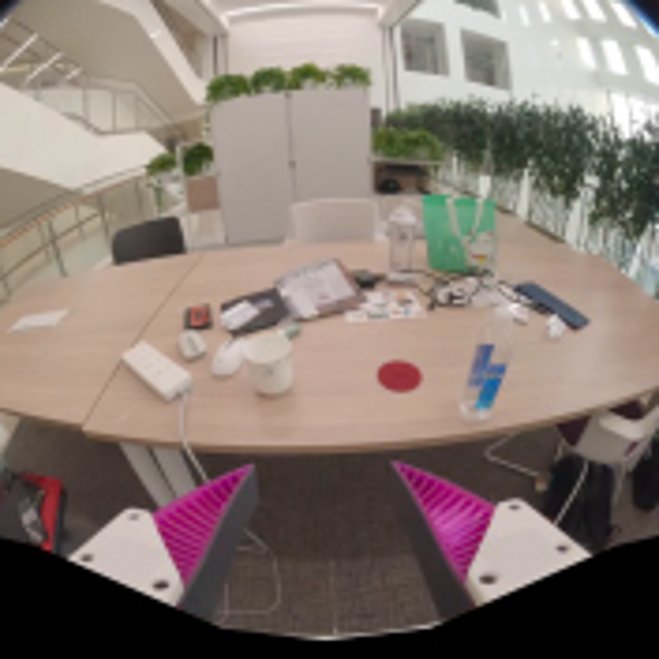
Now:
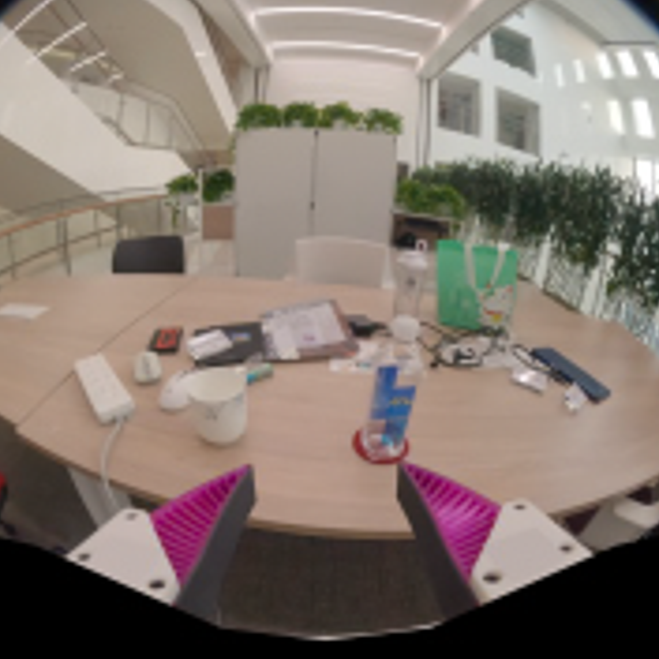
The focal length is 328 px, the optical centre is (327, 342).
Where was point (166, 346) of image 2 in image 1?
[201, 323]
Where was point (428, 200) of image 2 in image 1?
[406, 146]
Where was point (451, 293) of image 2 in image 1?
[439, 242]
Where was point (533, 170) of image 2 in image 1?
[506, 109]
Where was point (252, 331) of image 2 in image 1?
[272, 297]
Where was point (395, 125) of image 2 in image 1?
[364, 78]
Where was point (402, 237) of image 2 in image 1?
[384, 183]
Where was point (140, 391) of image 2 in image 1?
[191, 366]
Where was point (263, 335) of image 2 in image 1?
[283, 299]
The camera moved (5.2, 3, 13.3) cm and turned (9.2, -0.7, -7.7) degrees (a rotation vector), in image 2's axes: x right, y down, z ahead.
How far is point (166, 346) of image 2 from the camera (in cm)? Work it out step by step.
In image 1: (201, 323)
Lens distortion: too large to triangulate
Depth by eye: about 70.3 cm
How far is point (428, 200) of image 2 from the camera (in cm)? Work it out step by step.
In image 1: (406, 146)
Lens distortion: too large to triangulate
Depth by eye: about 304.3 cm
